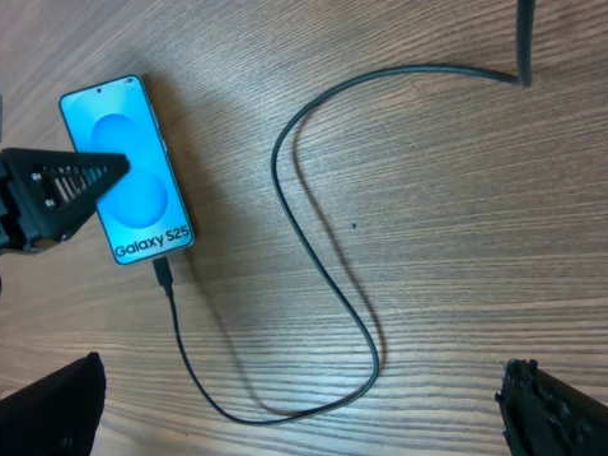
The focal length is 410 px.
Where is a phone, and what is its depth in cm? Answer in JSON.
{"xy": [111, 121], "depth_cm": 32.7}
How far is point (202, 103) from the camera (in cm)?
31.1
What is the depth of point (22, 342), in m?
0.603
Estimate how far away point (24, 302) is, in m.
0.563
